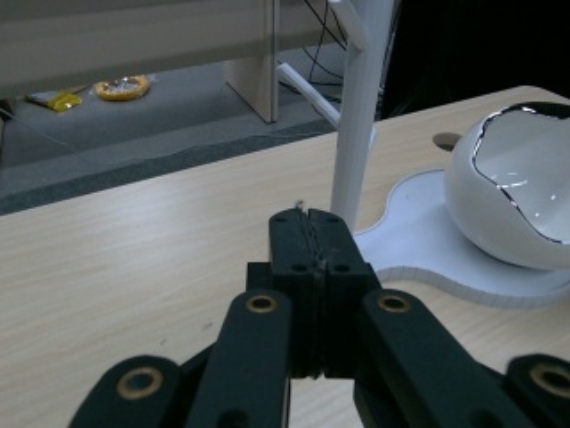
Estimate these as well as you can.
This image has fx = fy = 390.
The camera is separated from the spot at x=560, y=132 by 326 mm.
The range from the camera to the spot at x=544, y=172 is 345 mm.
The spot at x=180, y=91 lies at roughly 2169 mm from the camera.
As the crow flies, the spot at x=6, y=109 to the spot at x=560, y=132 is 2347 mm.
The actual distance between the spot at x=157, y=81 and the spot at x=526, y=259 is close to 2338 mm.
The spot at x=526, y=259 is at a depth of 292 mm.
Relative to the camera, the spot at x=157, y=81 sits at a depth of 2269 mm.
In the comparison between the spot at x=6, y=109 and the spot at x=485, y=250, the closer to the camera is the spot at x=485, y=250.
